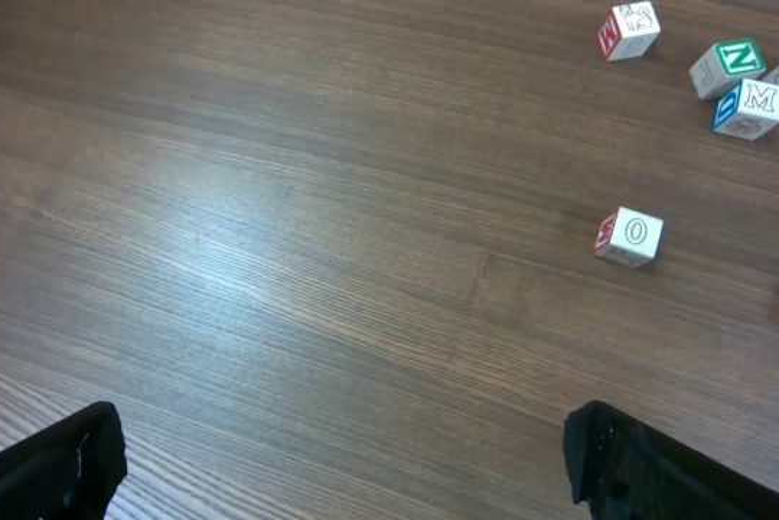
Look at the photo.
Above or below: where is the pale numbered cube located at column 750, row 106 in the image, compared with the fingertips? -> In the image, the pale numbered cube located at column 750, row 106 is above the fingertips.
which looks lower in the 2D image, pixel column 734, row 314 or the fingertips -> The fingertips are lower in the 2D image.
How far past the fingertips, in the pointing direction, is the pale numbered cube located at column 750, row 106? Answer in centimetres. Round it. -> Close to 30 cm.
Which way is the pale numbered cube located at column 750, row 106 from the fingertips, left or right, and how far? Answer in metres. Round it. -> From here, 0.30 m to the right.
